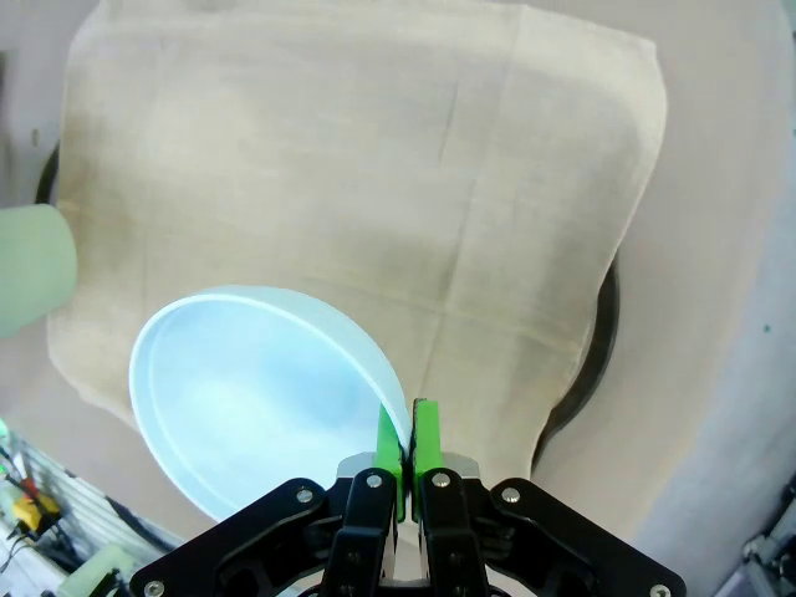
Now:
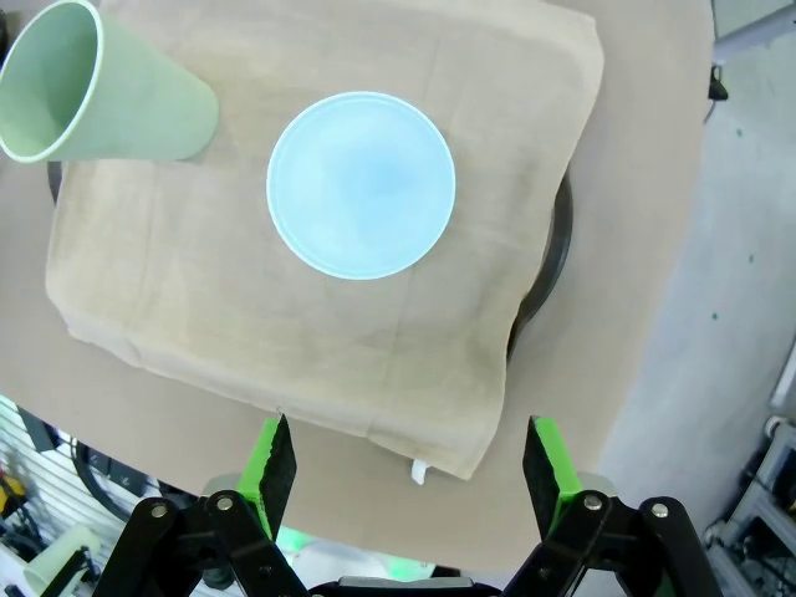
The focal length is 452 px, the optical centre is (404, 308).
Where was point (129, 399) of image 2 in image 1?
[144, 463]
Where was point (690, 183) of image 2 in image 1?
[760, 255]
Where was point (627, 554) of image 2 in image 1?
on the gripper
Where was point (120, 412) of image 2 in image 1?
[135, 472]
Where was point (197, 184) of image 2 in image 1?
[187, 260]
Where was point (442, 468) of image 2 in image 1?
hidden
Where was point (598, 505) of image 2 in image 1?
on the gripper
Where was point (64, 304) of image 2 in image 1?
[69, 373]
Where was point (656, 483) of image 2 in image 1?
[698, 497]
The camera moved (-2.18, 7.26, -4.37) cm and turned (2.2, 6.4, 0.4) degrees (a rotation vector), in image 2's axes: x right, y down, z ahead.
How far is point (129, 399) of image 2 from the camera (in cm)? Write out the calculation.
Same point in image 1: (144, 463)
Lens distortion: too large to triangulate
Estimated depth ≈ 36.4 cm
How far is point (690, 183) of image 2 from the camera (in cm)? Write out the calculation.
Same point in image 1: (760, 255)
Lens distortion: too large to triangulate
Estimated depth ≈ 30.0 cm
